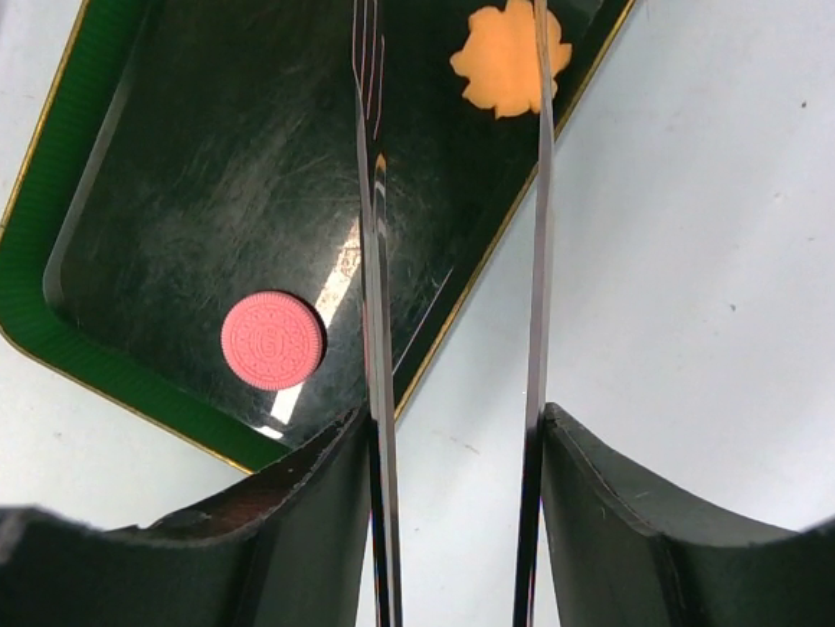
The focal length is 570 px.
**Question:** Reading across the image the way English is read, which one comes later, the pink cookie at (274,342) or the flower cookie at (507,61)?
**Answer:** the flower cookie

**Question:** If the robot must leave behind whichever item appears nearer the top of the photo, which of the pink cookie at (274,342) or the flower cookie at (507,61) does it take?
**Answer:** the pink cookie

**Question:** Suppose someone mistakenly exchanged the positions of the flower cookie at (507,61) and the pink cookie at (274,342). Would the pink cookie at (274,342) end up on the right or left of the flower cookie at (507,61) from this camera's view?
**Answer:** right

